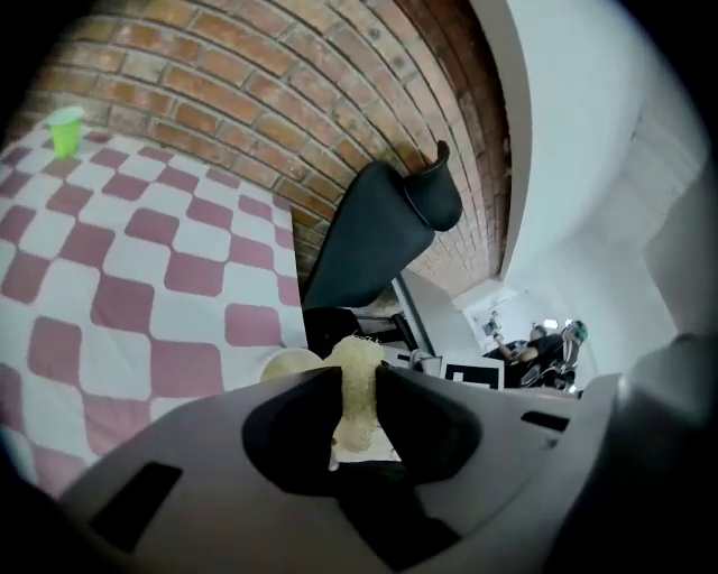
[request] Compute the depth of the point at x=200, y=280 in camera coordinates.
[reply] Looks like 0.201m.
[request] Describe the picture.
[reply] A gripper holds a pale yellow, spongy-looking object beside a pink and white checkered surface with a green cup on it, with a brick wall, a black chair and people in the background.
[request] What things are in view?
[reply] A checkered cloth, a green cup, a pale yellow spongy object, a pale round object, a black chair, a brick wall and people in the background.
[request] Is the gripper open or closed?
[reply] Closed on a pale yellow object.
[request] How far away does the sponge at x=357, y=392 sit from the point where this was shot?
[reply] That's 0.097m.
